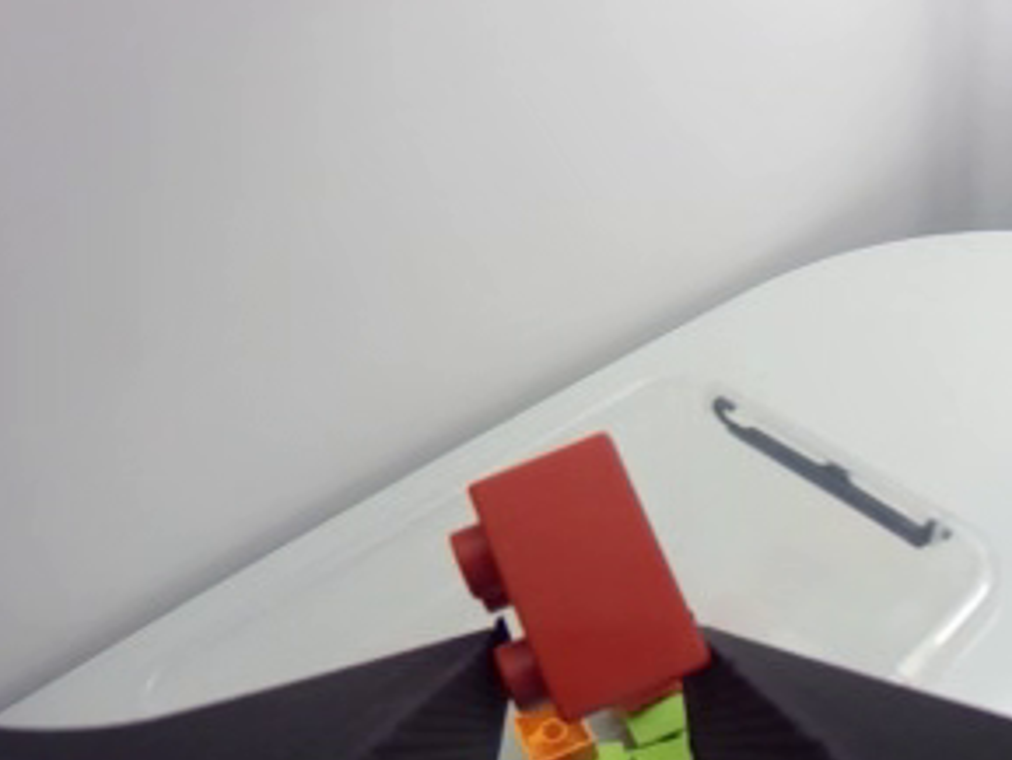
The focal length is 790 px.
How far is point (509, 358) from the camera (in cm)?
64.8
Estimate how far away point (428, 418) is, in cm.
62.6
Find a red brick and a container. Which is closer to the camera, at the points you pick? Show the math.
Red brick: at (586, 565), depth: about 9.0 cm
Container: at (908, 579), depth: about 29.0 cm
Depths: 9.0 < 29.0
Closer: red brick
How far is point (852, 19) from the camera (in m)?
0.709
